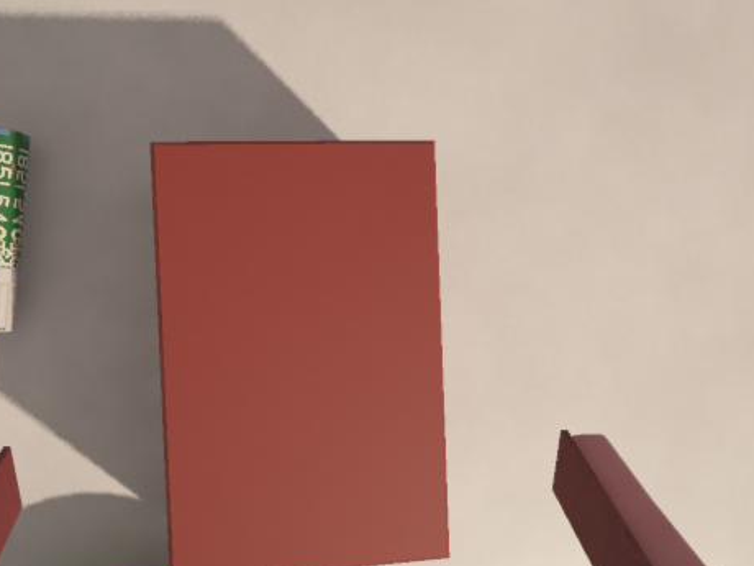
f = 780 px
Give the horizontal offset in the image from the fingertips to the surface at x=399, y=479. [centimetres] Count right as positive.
2.5
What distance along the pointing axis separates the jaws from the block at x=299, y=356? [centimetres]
6.3
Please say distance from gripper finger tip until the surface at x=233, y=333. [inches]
2.5
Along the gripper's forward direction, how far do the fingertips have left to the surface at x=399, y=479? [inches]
2.2
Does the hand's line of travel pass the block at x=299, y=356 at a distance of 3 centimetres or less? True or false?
true
